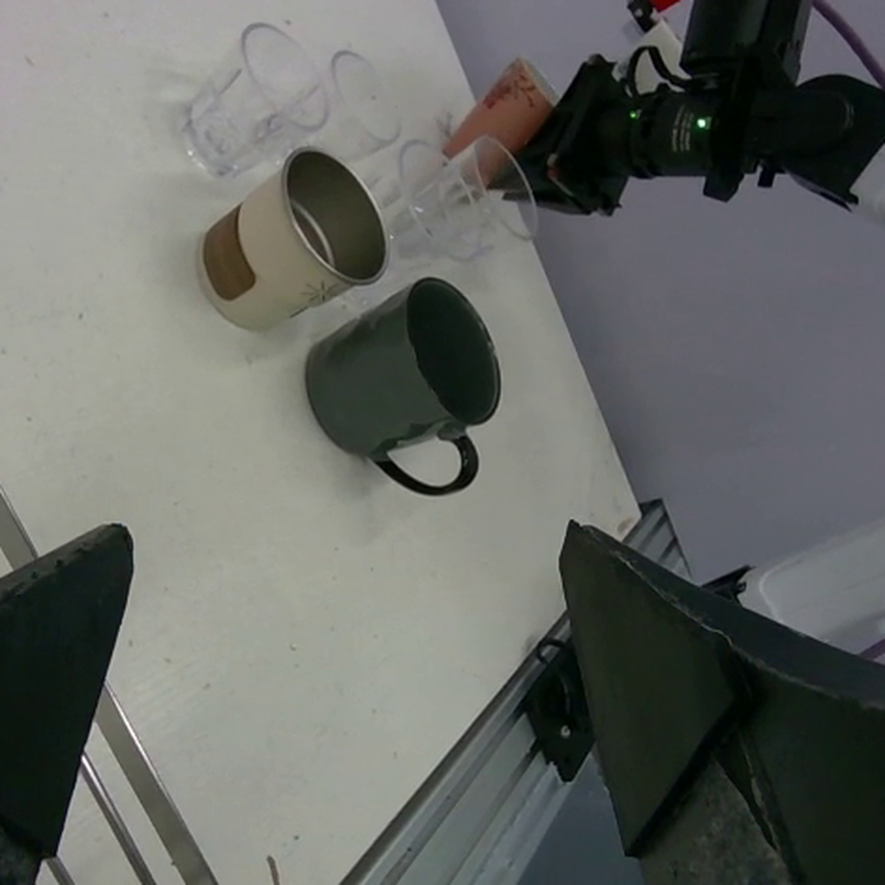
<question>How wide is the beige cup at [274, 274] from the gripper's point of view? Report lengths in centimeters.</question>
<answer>6.7 centimeters</answer>
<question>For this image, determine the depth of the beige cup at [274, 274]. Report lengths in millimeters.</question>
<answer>380 millimeters</answer>
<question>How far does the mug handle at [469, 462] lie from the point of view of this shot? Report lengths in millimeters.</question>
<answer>420 millimeters</answer>
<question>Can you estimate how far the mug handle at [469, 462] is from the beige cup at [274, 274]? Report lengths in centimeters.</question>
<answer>15.0 centimeters</answer>
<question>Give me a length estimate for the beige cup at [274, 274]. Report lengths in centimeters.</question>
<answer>10.7 centimeters</answer>
